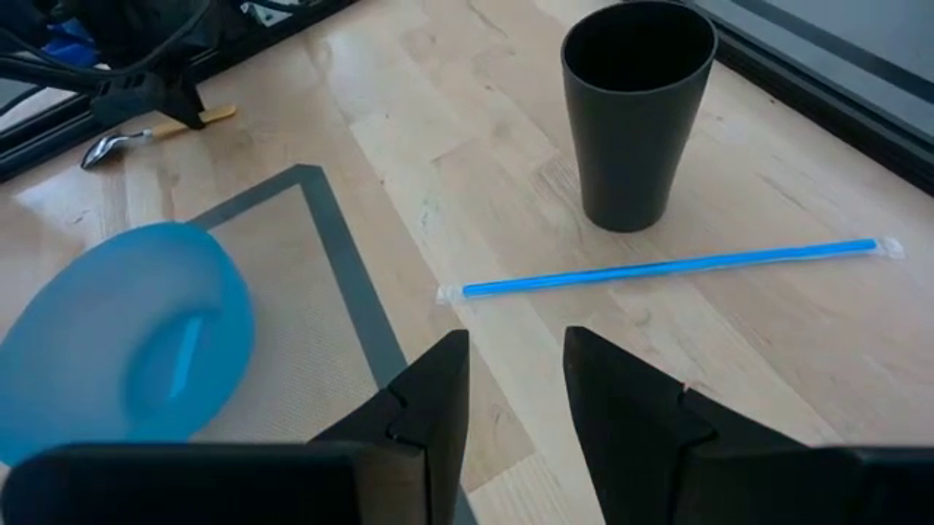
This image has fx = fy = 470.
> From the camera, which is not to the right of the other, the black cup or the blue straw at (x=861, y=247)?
the black cup
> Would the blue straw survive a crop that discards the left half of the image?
yes
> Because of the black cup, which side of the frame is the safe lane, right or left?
left
